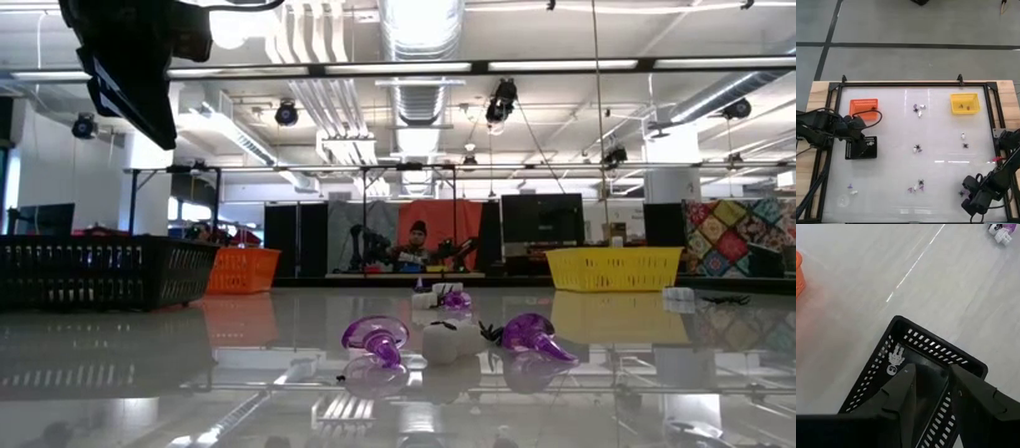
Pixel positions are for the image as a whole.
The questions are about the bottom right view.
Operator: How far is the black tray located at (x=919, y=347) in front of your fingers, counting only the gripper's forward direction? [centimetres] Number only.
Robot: 13.0
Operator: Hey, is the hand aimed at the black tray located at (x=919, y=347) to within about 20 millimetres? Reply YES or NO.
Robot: NO.
